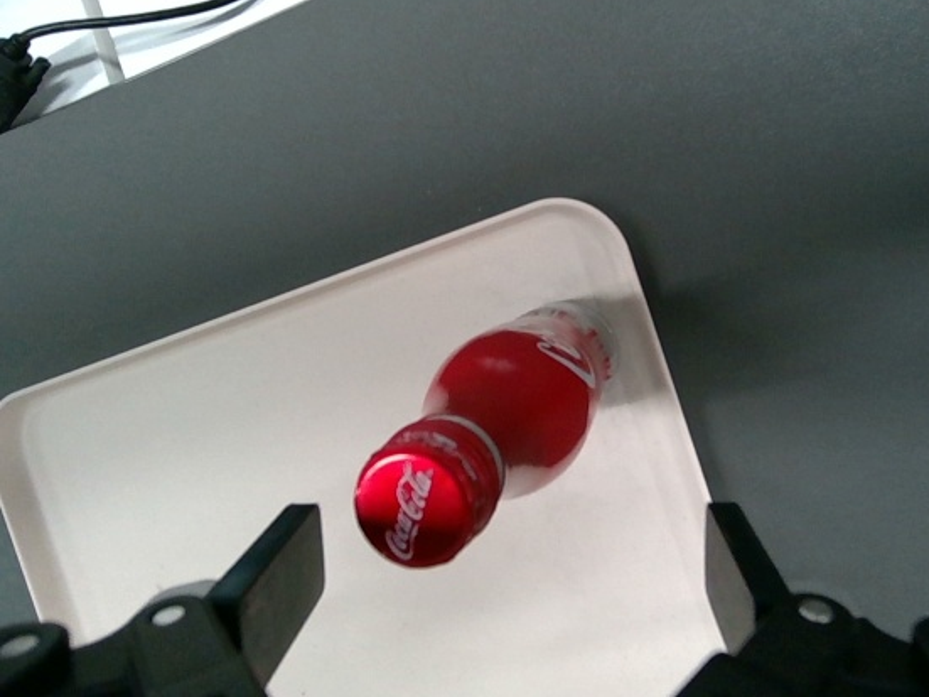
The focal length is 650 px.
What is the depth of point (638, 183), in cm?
29.6
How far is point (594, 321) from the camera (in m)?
0.285
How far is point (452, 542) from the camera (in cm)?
12.6
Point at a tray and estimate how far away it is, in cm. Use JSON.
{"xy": [147, 461], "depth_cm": 34.7}
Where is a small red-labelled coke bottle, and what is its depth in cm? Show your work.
Position in the image: (511, 402)
Endpoints: (439, 370), (533, 490)
Size in the image = √((533 - 439)² + (490 - 370)²) = 152 px
Actual size ≈ 4.2 cm
Distance = focal length · actual size / size in the image = 650 · 4.2 / 152 = 18.0 cm
